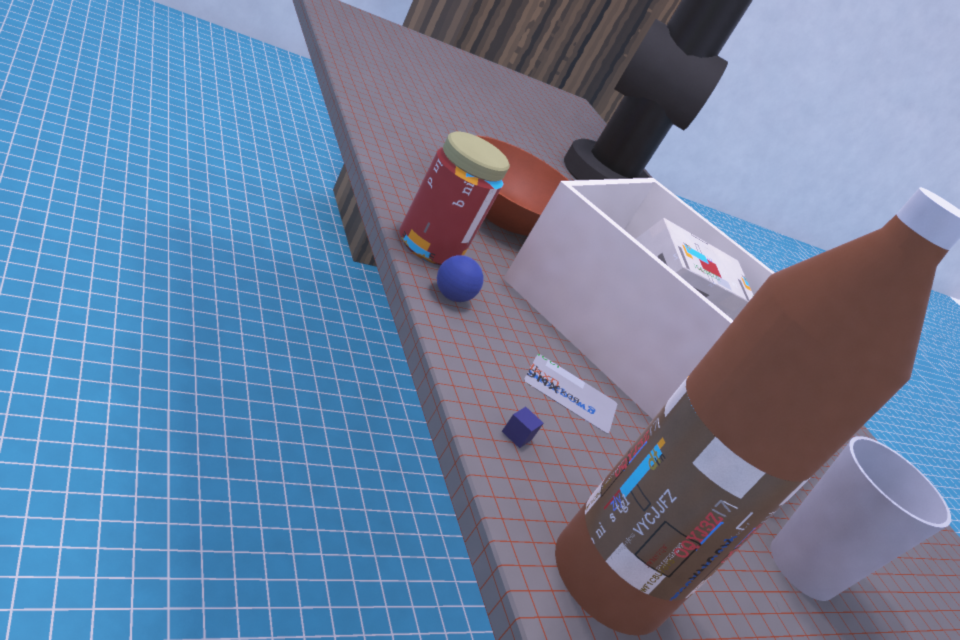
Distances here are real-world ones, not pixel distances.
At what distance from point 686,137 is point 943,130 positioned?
1.48 m

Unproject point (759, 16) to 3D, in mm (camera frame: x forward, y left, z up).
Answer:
(3375, -1204, 1307)

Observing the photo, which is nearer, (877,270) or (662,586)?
(877,270)

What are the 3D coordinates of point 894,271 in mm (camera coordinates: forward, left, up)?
(383, -202, 24)

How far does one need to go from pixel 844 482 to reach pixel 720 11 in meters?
0.70

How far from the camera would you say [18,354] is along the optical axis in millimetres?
1319

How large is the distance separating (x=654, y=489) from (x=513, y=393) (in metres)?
0.21

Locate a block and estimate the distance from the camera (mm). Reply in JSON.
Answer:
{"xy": [522, 427], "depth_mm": 594}

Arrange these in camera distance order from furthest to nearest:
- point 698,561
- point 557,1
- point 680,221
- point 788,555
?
point 557,1
point 680,221
point 788,555
point 698,561

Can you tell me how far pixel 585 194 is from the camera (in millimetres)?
785

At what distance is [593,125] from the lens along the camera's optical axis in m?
1.44

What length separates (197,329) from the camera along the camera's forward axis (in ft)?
5.14

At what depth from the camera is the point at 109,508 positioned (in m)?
1.18

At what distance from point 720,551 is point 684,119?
772 mm

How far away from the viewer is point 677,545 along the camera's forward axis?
1.502 feet

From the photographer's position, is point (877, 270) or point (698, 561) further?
point (698, 561)

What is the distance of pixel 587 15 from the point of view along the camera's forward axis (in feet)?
5.80

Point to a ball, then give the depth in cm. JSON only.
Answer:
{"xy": [460, 278], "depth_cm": 69.6}

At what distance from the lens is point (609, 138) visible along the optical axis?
1.14 m
